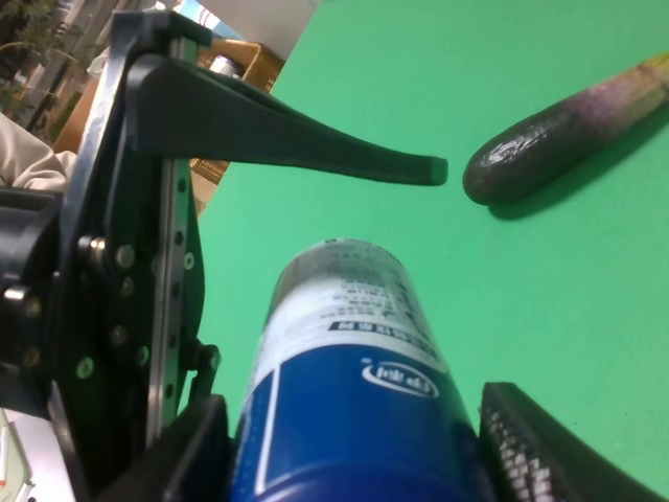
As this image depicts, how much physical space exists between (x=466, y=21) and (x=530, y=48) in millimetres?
94

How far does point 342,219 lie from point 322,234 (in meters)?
0.03

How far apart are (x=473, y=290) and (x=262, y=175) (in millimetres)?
357

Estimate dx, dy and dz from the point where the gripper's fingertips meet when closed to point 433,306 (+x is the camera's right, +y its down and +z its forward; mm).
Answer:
(70, 8, 344)

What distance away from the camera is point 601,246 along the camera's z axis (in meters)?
0.39

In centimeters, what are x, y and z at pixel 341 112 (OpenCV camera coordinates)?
(1.0, -15.1, 66.6)

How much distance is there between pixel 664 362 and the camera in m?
0.33

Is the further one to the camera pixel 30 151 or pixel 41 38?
pixel 41 38

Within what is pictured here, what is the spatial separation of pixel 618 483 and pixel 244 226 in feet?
2.13

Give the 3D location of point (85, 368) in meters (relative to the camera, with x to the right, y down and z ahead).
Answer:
(-0.063, 0.029, 0.162)

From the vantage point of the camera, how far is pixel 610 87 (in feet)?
1.33

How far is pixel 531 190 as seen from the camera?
436 mm

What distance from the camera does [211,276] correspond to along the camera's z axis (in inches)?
28.07

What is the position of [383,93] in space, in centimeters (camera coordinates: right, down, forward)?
(5.1, -16.0, 62.7)

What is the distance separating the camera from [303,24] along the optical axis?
0.98 metres

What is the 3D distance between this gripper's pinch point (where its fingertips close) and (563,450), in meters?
0.04

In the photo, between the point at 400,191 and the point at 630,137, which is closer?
the point at 630,137

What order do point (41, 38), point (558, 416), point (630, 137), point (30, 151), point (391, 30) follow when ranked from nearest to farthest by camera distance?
point (558, 416) → point (630, 137) → point (391, 30) → point (30, 151) → point (41, 38)

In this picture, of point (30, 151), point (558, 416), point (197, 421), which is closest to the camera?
point (197, 421)

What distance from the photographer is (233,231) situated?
0.72 m

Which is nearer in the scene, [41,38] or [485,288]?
[485,288]

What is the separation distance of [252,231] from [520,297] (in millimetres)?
354

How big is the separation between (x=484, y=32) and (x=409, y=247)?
0.21 metres

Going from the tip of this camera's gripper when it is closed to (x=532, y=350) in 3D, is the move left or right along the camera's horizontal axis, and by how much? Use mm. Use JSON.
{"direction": "right", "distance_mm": 119}

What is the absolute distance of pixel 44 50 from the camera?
4.33 m

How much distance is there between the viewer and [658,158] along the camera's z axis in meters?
0.39

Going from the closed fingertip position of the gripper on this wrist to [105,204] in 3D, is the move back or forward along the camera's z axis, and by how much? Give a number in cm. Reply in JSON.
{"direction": "forward", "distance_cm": 3.7}
